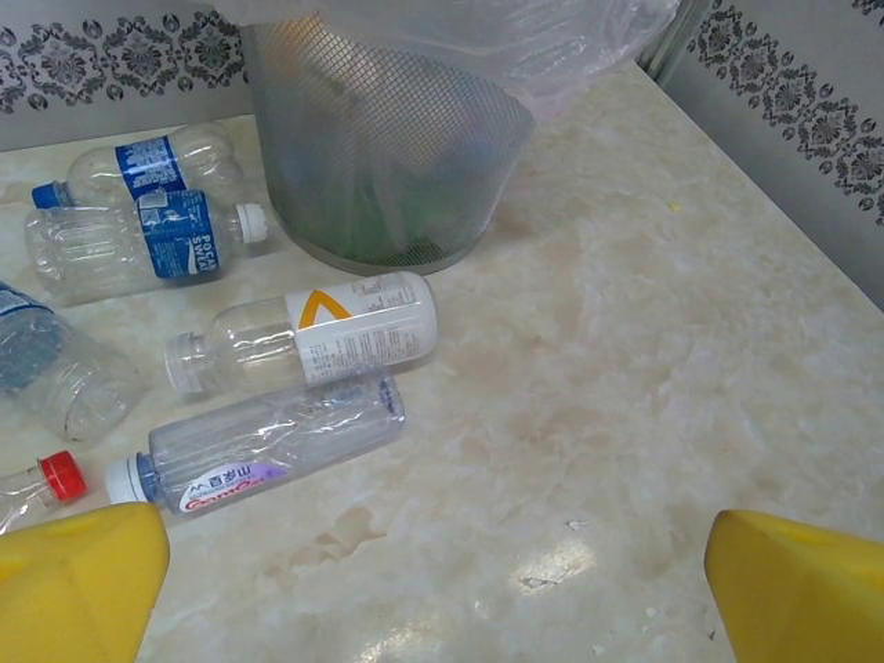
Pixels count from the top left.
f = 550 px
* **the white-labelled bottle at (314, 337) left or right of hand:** Left
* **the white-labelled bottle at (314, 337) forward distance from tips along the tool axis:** 25 cm
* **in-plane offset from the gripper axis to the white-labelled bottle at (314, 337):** 8 cm left, 9 cm down
